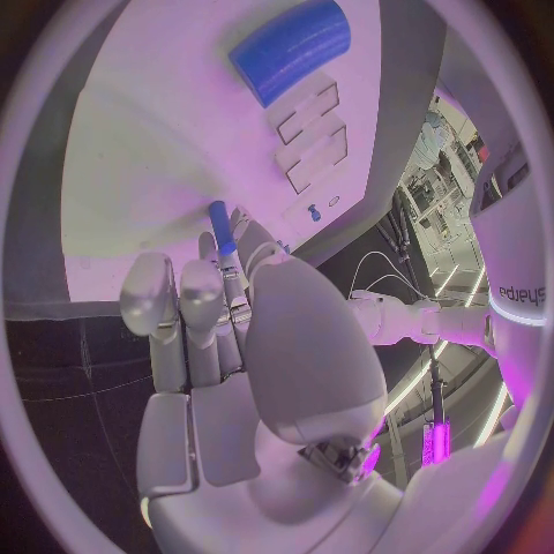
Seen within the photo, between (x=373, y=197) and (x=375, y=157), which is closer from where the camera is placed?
(x=375, y=157)

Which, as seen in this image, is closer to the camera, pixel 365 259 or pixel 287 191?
pixel 287 191

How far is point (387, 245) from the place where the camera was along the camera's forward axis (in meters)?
0.638

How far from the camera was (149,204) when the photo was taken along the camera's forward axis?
9.9 cm

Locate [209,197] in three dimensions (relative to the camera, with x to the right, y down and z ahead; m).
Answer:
(-0.058, -0.058, 0.131)

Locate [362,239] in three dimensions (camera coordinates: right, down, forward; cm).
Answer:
(45.3, -14.5, 68.3)

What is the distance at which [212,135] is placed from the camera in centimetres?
8.8

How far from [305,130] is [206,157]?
80mm

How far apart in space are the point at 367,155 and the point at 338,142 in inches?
4.34

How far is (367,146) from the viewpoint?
162 millimetres

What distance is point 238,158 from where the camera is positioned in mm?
114

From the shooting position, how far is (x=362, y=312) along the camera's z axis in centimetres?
29.7

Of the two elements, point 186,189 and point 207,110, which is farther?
point 186,189

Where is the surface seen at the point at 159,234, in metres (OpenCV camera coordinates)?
(-0.112, -0.033, 0.130)

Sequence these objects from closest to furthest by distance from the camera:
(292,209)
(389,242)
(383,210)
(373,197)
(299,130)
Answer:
1. (299,130)
2. (292,209)
3. (373,197)
4. (383,210)
5. (389,242)

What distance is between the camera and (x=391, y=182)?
0.310m

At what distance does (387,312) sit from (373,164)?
0.284 metres

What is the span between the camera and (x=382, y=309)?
0.330 metres

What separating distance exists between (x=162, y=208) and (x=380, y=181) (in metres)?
0.397

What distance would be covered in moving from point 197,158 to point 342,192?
0.753 ft

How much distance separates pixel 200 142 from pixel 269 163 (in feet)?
0.220

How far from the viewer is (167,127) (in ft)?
0.218

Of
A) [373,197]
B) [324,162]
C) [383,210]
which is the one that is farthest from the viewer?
[383,210]
